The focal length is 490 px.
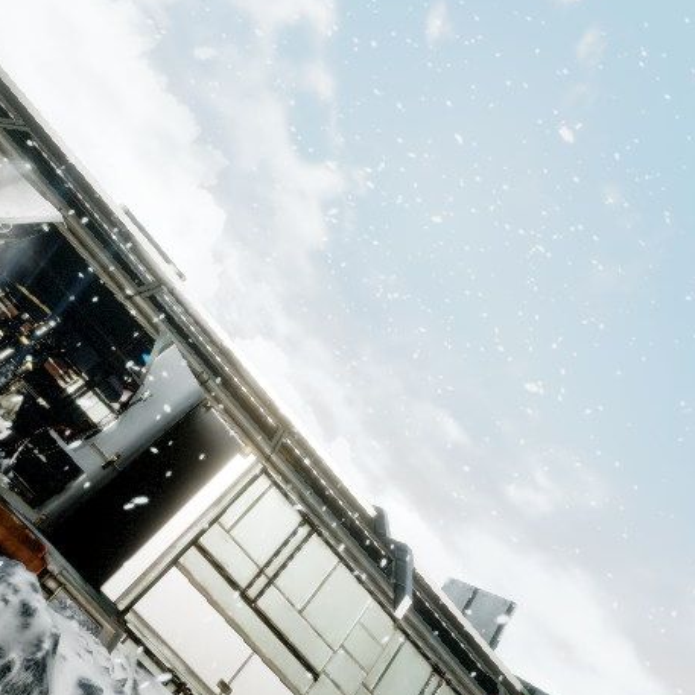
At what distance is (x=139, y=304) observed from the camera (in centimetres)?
819

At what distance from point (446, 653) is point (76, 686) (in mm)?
7609

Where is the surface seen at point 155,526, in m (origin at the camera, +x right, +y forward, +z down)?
(-2.84, 7.56, 2.61)

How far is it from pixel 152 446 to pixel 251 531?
6.70 ft

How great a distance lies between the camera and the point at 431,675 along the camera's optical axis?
9010mm

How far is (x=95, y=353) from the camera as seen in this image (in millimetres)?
14928

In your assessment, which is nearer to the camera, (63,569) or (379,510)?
(63,569)

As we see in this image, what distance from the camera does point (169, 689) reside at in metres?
7.24

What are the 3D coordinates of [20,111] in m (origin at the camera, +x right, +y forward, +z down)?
(-6.72, 9.70, -4.86)

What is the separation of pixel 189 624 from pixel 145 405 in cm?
320

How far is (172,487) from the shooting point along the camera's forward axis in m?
7.73

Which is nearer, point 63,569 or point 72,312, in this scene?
point 63,569

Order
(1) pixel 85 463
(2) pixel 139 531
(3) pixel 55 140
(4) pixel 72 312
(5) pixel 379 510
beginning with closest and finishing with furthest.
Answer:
(1) pixel 85 463 < (2) pixel 139 531 < (3) pixel 55 140 < (5) pixel 379 510 < (4) pixel 72 312

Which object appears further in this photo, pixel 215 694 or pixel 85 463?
pixel 215 694

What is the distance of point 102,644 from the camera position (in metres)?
6.28

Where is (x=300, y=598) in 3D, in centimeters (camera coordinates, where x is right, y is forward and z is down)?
(-75, 820, 395)

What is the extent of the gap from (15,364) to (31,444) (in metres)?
2.13

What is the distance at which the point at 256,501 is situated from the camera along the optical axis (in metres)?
8.11

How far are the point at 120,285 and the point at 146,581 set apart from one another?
4522 mm

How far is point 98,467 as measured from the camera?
705 cm

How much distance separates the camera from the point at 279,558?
8.14 m

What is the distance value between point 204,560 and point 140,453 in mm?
1853

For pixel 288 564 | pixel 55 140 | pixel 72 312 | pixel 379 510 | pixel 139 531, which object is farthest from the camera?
pixel 72 312
